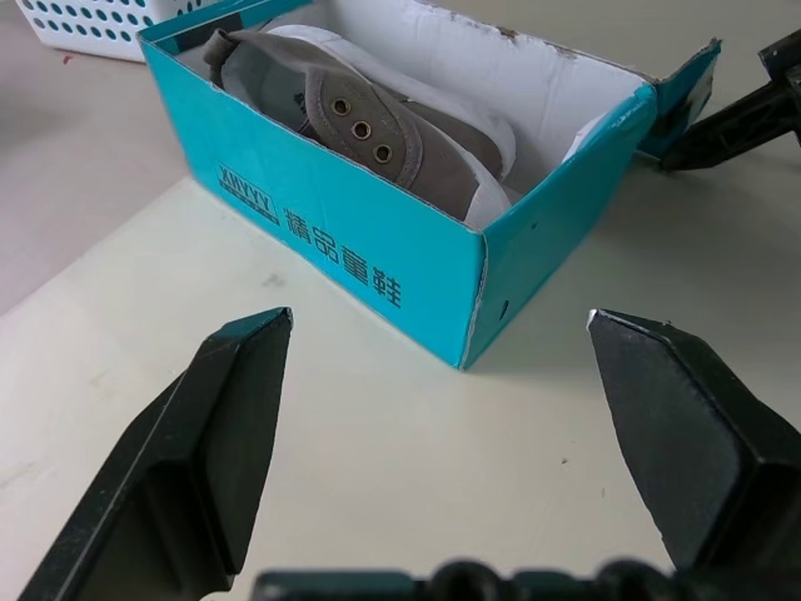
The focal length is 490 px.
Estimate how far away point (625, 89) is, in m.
0.216
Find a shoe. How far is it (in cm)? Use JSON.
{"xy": [482, 132], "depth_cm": 23.9}
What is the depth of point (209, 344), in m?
0.079
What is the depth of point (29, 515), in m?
0.190
